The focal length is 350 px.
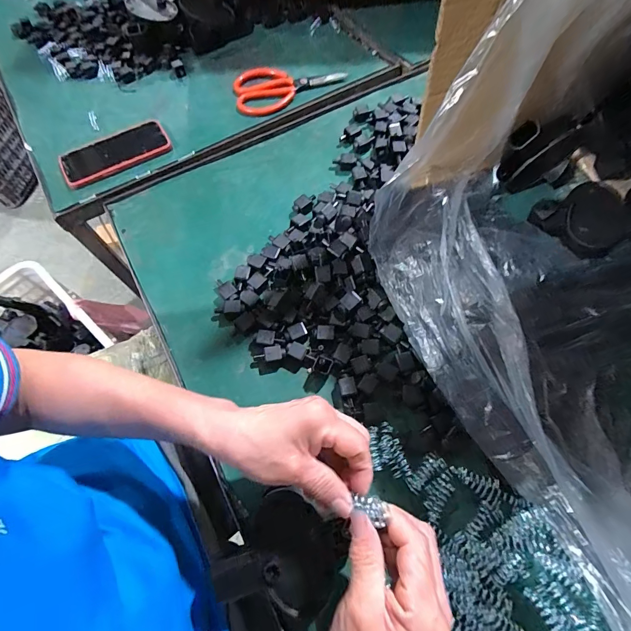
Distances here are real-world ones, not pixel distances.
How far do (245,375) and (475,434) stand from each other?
0.25 meters

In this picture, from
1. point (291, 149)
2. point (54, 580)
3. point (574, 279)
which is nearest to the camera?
point (54, 580)

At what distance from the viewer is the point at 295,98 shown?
0.56m

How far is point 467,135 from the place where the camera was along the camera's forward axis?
1.294 ft

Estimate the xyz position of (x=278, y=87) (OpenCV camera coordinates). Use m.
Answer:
(-0.059, -0.366, 0.568)

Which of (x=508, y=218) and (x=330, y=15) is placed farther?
(x=330, y=15)

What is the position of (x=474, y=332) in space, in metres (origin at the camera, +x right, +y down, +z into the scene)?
(0.159, 0.017, 0.353)

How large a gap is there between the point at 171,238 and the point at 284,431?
34.0 centimetres

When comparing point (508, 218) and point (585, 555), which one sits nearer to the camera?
point (585, 555)

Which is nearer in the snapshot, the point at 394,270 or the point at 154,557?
the point at 154,557

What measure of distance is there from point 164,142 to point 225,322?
0.30 metres

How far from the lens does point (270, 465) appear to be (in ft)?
0.81

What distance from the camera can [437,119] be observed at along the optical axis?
32.1cm

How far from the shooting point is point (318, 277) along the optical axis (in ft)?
1.37

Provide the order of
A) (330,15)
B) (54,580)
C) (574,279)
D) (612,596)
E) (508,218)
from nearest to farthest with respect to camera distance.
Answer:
(54,580)
(612,596)
(574,279)
(508,218)
(330,15)

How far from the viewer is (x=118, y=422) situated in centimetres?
28.5

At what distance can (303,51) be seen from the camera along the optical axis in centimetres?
58.8

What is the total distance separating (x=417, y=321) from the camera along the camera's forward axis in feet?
1.25

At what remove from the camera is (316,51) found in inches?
23.27

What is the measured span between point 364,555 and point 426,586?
0.133ft

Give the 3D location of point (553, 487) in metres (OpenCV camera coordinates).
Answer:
(0.214, 0.155, 0.319)

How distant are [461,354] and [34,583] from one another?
367mm

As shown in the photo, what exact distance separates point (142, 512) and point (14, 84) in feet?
2.15
